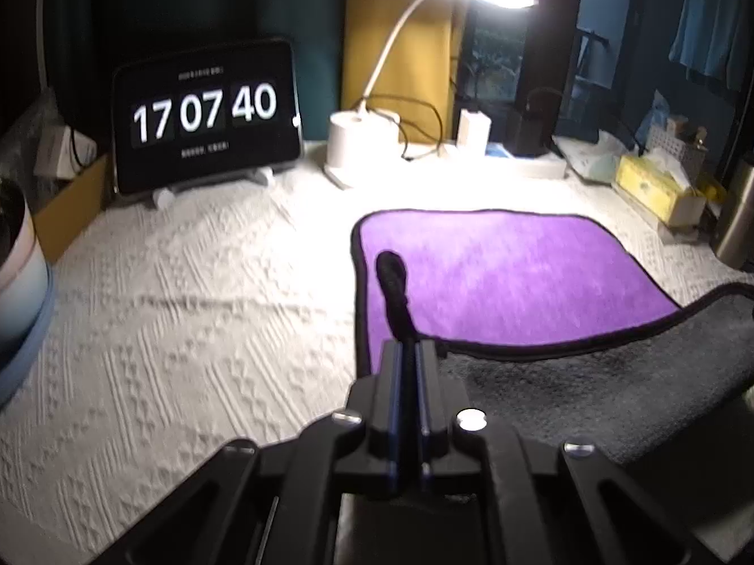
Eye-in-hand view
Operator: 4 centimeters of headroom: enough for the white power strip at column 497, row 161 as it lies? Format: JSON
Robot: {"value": true}
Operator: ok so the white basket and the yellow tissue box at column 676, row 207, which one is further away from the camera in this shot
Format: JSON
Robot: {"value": "white basket"}
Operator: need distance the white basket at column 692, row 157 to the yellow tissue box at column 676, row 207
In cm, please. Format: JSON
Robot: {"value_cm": 21.0}
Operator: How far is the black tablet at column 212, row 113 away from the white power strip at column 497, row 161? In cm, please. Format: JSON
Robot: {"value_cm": 38.1}
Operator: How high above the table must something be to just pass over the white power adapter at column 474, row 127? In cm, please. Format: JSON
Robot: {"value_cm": 7.5}
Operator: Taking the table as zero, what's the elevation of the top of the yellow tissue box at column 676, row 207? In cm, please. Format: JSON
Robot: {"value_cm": 7.6}
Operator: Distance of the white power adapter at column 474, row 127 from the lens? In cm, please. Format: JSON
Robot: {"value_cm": 41.7}
